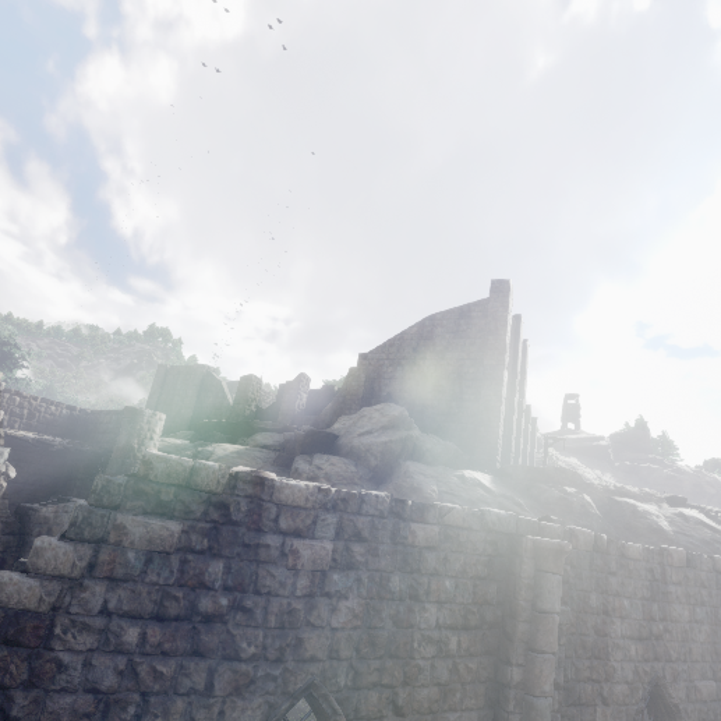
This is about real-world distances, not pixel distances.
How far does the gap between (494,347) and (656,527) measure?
13.0 m

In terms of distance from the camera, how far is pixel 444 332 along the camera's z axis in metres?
30.3

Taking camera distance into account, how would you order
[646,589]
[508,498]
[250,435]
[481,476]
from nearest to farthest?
[646,589], [508,498], [481,476], [250,435]

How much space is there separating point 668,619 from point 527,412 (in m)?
30.6

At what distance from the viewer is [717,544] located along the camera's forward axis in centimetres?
1899

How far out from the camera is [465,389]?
28.1 m

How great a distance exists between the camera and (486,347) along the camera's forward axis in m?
28.3

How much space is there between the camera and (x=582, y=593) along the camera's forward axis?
8.89m

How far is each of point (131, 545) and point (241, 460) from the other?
62.1 feet

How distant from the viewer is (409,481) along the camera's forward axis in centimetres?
1912

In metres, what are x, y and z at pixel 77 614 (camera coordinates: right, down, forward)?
(-3.33, 3.03, 5.19)

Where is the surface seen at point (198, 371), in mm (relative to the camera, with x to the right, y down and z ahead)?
(-13741, 1199, 38566)

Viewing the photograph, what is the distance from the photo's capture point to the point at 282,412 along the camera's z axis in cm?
3321

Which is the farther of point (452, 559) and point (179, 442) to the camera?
point (179, 442)

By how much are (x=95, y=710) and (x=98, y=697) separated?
0.13m

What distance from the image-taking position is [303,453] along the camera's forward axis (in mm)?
23253

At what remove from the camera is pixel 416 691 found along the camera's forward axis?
678 centimetres

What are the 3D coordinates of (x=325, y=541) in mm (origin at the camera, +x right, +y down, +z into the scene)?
(-514, 2776, 6603)

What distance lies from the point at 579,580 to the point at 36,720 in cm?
915

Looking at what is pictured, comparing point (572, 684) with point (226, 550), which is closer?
point (226, 550)

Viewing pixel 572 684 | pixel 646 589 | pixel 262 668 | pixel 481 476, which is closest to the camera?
pixel 262 668

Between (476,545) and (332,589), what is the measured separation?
2.87 metres
